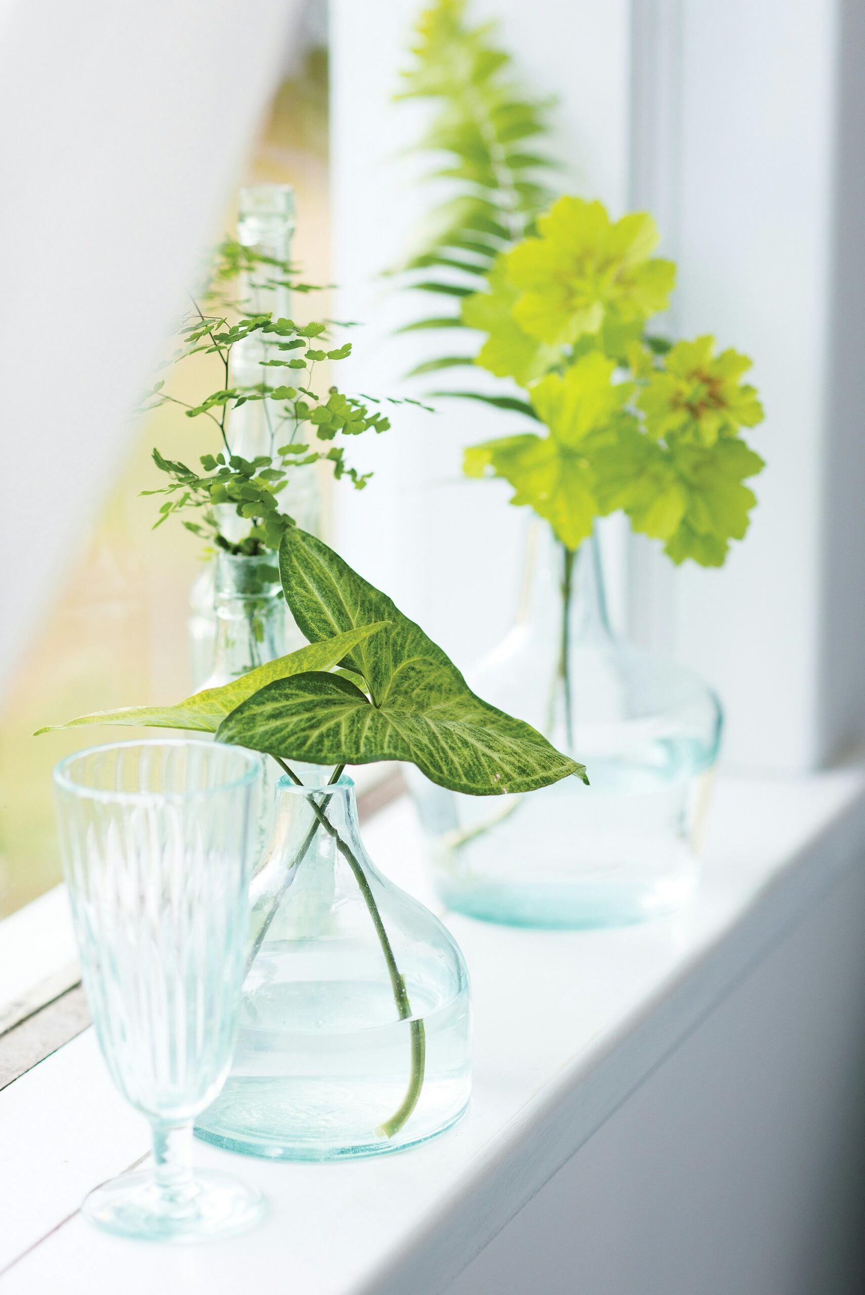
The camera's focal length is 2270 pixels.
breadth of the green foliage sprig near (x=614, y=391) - 12.5 centimeters
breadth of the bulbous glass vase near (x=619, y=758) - 13.9 centimeters
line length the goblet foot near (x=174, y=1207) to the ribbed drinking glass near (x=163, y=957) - 10.5 centimeters
